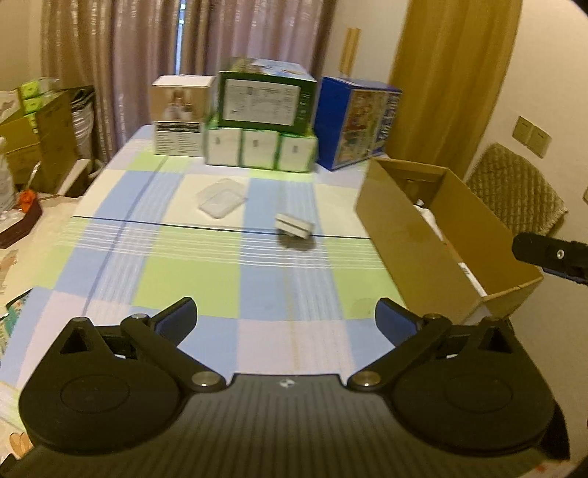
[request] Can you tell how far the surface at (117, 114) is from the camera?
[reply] I'd say 1335 millimeters.
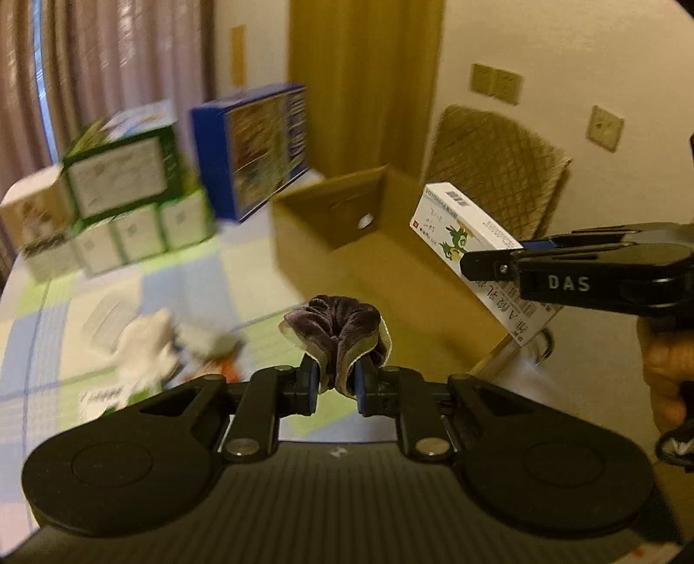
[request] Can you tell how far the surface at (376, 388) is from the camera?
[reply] I'd say 101 millimeters.
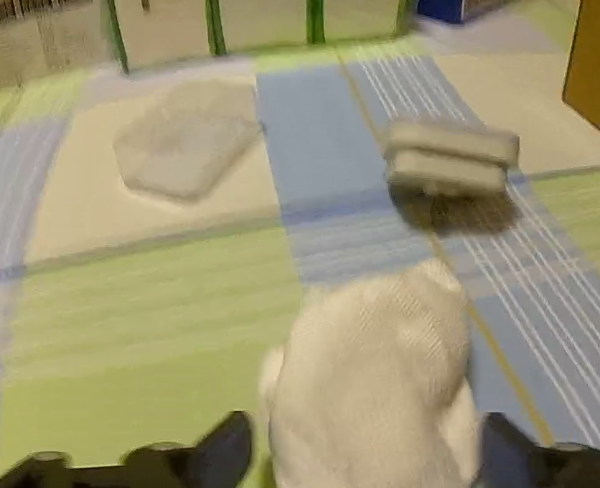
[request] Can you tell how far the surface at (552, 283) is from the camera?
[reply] I'd say 238 millimeters.
